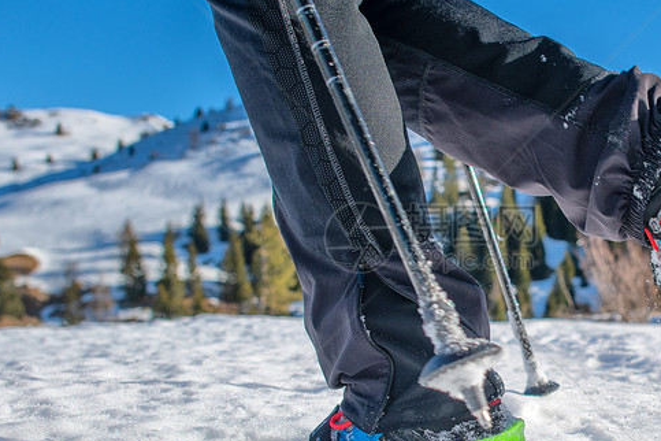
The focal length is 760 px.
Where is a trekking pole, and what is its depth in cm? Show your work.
Pixel: (511, 295)
Edges: (467, 166), (541, 393)
Size in the image = √((541 − 467)² + (393 − 166)²) = 239 px
Real size ≈ 31.1 cm
Depth = focal length × real size ÷ size in the image = 760 × 31.1 ÷ 239 = 98.9 cm
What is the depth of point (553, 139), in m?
0.69
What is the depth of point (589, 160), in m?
0.69
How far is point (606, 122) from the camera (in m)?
0.67
